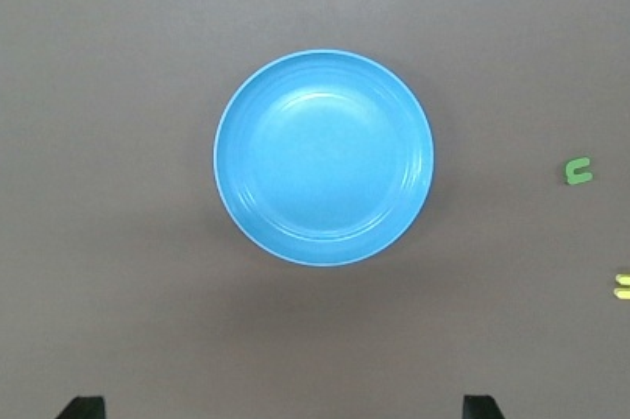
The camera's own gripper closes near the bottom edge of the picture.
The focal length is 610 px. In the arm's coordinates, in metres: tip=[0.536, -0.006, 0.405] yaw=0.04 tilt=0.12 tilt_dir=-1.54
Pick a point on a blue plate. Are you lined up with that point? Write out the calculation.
Blue plate: pixel (323, 158)
Going straight down, the gripper lands at: (313, 157)
Gap right in the image ≈ 0.009 m
Gap up in the image ≈ 0.000 m
Image right, in the arm's axes = (cos(yaw), sin(yaw)) = (cos(0.04), sin(0.04)) = (0.999, 0.040)
Image up, in the arm's axes = (-sin(yaw), cos(yaw)) = (-0.040, 0.999)
Move = gap right × image right + gap up × image up = 0.009 × (0.999, 0.040) + 0.000 × (-0.040, 0.999) = (0.009, 0.000) m
New position = tip + move = (0.536, -0.006) + (0.009, 0.000) = (0.545, -0.006) m
Distance to move = √(0.009² + 0.000²) = 0.009 m
Lined up (within 0.02 m)? 0.009 < 0.02, so yes
